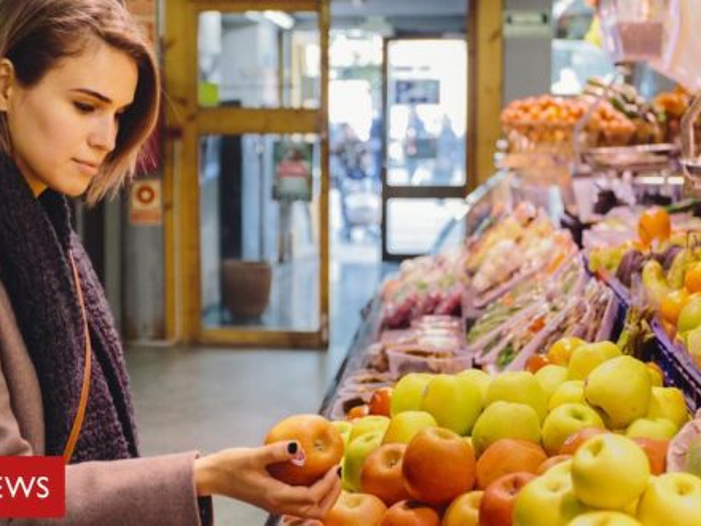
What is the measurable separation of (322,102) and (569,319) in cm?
574

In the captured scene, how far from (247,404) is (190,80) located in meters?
3.10

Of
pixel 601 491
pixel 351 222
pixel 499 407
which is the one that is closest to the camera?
pixel 601 491

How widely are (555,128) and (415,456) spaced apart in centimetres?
443

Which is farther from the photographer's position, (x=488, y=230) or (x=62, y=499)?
(x=488, y=230)

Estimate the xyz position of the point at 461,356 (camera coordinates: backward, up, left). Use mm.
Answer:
(-3654, -289, -344)

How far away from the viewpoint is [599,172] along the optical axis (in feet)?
19.7

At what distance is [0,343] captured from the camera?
163cm

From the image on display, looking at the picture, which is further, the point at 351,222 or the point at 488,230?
the point at 351,222

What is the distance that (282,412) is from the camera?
676 cm

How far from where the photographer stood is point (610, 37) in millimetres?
4215

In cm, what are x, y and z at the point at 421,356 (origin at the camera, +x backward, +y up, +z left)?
(-362, -29, -22)

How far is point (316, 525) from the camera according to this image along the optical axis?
6.67 feet

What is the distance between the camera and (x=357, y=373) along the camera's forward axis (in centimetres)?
366

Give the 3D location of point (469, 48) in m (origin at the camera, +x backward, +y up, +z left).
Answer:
(-10.37, 1.89, -1.04)

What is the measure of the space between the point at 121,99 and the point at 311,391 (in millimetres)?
5710

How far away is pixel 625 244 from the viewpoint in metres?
4.02

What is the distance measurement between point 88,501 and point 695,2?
2876 millimetres

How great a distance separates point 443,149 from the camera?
47.5ft

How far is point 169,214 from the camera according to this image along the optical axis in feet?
30.1

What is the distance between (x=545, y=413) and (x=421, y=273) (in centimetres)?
327

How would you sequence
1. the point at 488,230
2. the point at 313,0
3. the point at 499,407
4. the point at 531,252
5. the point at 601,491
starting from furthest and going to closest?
the point at 313,0
the point at 488,230
the point at 531,252
the point at 499,407
the point at 601,491
